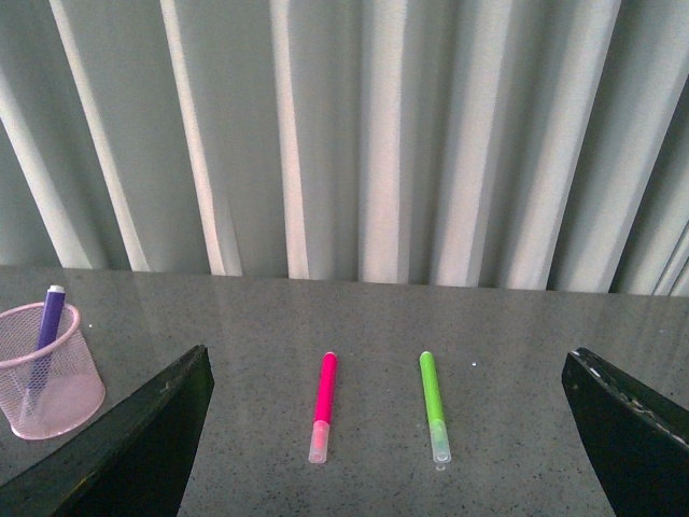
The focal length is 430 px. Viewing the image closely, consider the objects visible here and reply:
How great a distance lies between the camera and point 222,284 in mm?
648

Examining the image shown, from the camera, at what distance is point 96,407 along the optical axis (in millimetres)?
430

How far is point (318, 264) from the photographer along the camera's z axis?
0.658 m

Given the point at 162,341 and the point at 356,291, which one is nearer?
the point at 162,341

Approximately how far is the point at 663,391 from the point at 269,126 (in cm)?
56.0

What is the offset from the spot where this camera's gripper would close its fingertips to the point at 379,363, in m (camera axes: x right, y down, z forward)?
(0.031, 0.092, 0.391)

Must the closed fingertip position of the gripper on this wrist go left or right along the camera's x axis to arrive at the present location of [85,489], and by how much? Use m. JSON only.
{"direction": "left", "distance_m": 0.044}

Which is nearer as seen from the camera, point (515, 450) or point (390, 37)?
point (515, 450)

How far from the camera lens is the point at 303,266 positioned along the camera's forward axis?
65.6cm

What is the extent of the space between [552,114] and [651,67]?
106 millimetres

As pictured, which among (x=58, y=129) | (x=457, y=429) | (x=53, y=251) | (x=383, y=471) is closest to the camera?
(x=383, y=471)

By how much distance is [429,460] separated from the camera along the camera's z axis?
37.9 cm

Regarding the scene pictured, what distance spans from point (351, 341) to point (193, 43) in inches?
15.71

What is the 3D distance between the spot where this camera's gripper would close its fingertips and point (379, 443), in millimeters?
330

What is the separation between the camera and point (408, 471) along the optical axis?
37.1 centimetres

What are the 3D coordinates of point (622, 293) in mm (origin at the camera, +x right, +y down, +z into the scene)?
(406, 43, 622)

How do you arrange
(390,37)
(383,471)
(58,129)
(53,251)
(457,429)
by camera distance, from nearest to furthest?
(383,471) < (457,429) < (390,37) < (58,129) < (53,251)

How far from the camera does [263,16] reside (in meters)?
0.501

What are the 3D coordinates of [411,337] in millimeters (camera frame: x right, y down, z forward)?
(83, 92, 534)

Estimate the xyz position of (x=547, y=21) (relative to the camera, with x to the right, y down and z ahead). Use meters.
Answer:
(0.231, -0.278, 0.486)

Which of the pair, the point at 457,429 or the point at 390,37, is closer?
the point at 457,429

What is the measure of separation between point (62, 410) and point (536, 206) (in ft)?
1.921

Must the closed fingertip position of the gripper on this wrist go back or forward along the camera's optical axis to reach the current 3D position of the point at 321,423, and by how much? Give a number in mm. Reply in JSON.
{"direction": "forward", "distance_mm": 299}

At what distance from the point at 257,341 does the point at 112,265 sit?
35.9 centimetres

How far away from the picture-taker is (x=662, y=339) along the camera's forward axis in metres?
0.532

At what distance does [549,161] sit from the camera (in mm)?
531

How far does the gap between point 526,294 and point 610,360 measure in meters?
0.151
